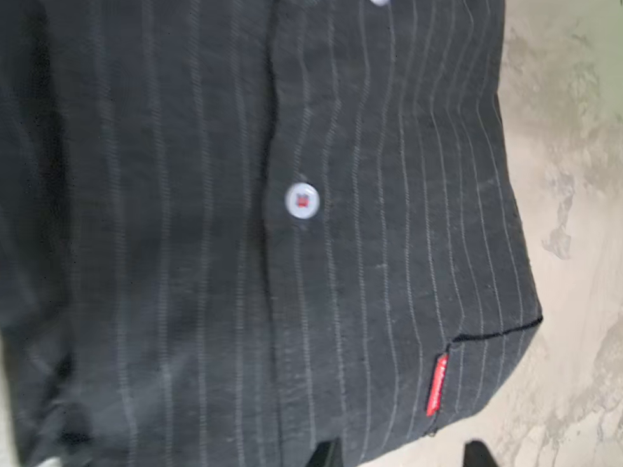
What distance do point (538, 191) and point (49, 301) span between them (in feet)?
0.825

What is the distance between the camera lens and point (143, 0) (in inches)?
5.02

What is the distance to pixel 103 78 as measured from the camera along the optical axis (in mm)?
130

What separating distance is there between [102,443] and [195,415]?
27 millimetres

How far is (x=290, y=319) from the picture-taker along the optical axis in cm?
15.1

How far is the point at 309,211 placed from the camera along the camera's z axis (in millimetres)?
153

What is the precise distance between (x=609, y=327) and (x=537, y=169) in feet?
0.476

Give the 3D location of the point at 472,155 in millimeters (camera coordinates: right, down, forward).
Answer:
(75, -34, 188)

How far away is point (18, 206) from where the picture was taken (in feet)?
0.474

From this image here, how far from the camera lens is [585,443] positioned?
0.957 ft

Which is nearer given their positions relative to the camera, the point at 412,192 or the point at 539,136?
the point at 412,192

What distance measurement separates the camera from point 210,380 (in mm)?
145

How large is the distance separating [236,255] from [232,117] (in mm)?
41

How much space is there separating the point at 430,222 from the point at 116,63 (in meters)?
0.118

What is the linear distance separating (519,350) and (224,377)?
135 mm

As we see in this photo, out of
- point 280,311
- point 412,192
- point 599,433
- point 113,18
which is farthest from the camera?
point 599,433

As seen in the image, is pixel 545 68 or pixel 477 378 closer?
pixel 477 378

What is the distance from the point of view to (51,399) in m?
0.143

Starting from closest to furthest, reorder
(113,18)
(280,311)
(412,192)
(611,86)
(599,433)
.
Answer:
(113,18)
(280,311)
(412,192)
(611,86)
(599,433)

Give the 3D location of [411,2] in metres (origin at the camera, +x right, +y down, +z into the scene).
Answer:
(0.039, -0.084, 0.160)

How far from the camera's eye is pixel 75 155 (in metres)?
0.132

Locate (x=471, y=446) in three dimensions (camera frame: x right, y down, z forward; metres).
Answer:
(0.034, 0.043, 0.087)

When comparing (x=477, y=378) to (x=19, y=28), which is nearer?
(x=19, y=28)
